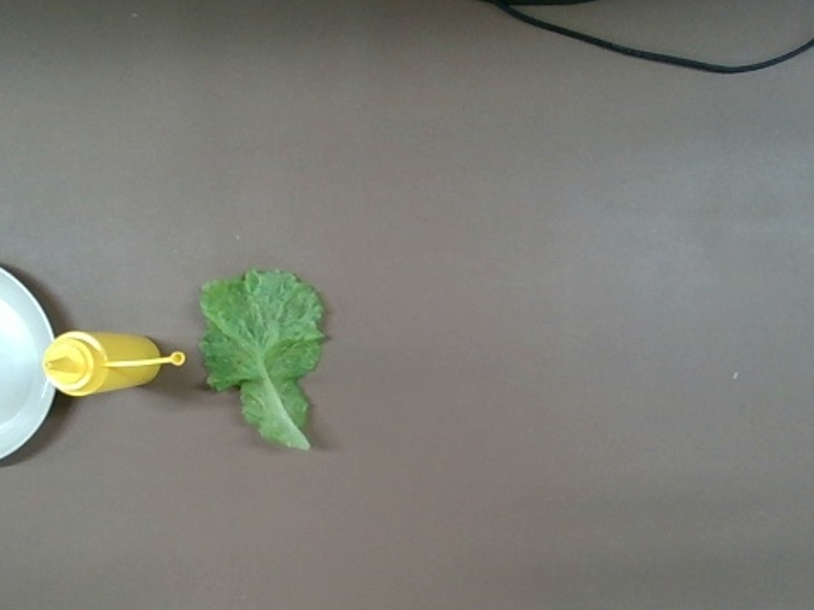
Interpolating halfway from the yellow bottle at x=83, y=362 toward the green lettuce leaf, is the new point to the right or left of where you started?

right

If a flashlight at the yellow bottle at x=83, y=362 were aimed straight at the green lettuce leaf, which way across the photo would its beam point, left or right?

right

